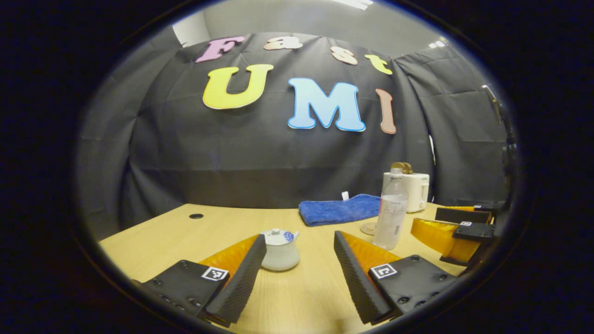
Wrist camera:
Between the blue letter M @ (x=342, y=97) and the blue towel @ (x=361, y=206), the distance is 23.7 inches.
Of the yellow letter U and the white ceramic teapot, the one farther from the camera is the yellow letter U.
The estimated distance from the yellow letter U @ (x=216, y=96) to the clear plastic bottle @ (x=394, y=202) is 32.1 inches.
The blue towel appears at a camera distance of 21.3 inches.
